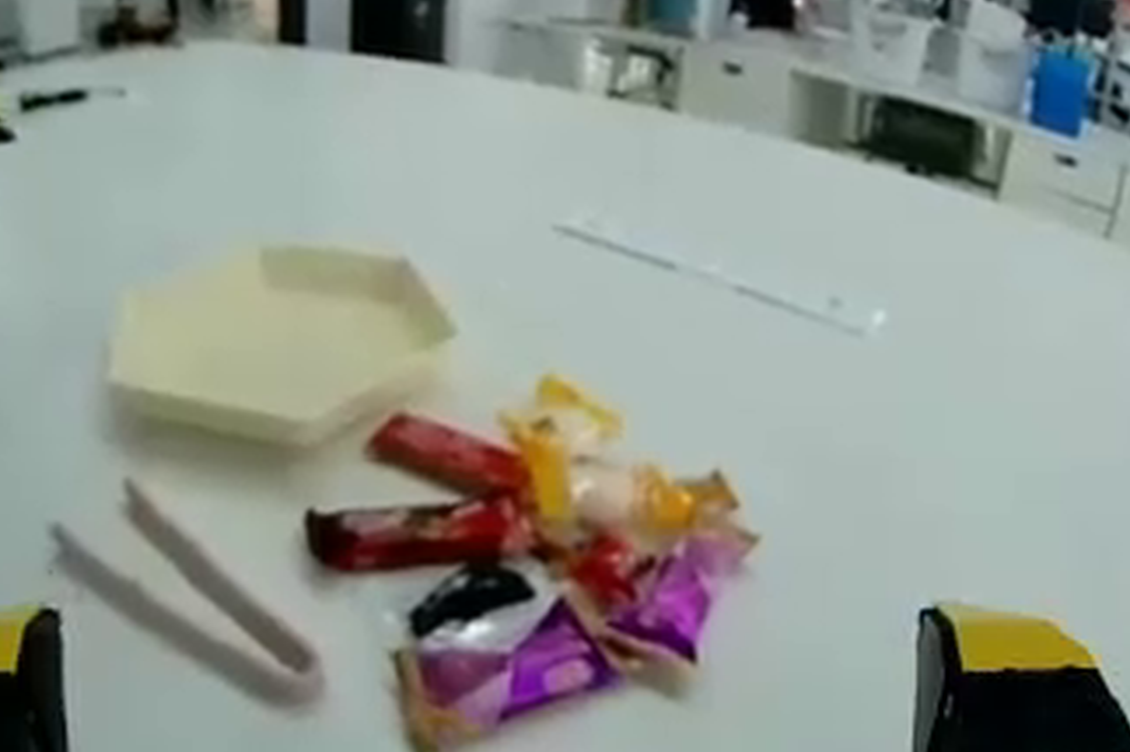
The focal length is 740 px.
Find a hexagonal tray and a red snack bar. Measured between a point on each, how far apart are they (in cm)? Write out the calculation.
Hexagonal tray: pixel (271, 344), depth ≈ 45.3 cm
Red snack bar: pixel (379, 536), depth ≈ 30.0 cm
Offset across the image ≈ 11.5 cm
Depth offset = 45.3 - 30.0 = 15.3 cm
Straight-line distance = sqrt(offset across the image^2 + depth offset^2) = sqrt(11.5^2 + 15.3^2) = 19.1 cm
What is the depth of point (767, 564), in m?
0.304
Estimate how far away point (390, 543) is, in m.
0.298
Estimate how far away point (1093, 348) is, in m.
0.504
